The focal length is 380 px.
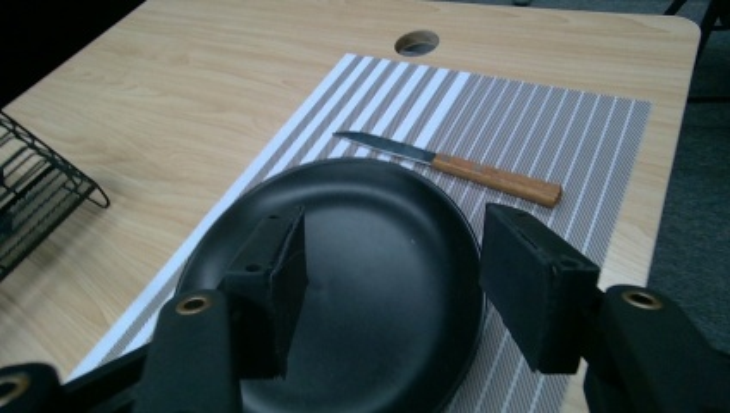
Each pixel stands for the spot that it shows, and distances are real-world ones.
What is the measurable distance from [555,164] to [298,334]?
0.230 meters

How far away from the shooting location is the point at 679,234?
86.4 cm

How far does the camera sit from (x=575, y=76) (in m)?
0.337

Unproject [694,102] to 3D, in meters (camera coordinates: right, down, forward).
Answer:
(0.929, -0.292, 1.046)

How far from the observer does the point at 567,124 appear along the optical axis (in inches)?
12.16

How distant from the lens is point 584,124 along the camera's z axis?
305 mm

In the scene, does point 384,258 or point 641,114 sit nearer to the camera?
point 384,258

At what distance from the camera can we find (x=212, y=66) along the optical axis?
0.488 m

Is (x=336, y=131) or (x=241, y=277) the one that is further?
(x=336, y=131)

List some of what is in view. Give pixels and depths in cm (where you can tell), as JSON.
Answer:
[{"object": "striped placemat", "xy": [532, 110], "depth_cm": 32.5}, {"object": "black plate", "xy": [362, 276], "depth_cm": 26.7}, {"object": "wooden-handled knife", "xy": [448, 160], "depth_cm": 30.1}, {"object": "black wire rack", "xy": [33, 198]}]

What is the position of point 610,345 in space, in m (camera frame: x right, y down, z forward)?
(0.040, 0.023, 0.060)

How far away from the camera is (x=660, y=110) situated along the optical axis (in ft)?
0.974

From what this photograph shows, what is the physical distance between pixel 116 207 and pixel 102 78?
27.9cm

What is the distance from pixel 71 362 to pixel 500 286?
33.7 cm

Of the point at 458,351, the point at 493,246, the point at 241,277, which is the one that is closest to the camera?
the point at 241,277

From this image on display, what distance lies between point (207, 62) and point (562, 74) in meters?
0.426

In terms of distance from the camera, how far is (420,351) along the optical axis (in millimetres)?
229

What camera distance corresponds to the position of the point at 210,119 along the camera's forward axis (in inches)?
16.61
